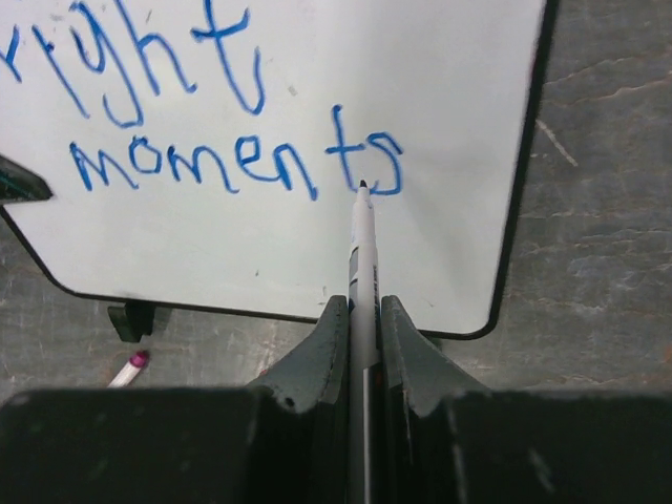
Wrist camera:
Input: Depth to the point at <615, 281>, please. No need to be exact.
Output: Looks like 28 cm.
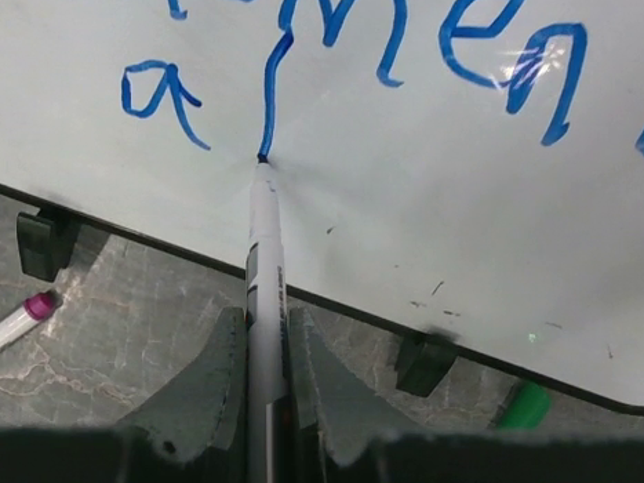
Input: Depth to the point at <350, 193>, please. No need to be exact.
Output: Looks like 18 cm.
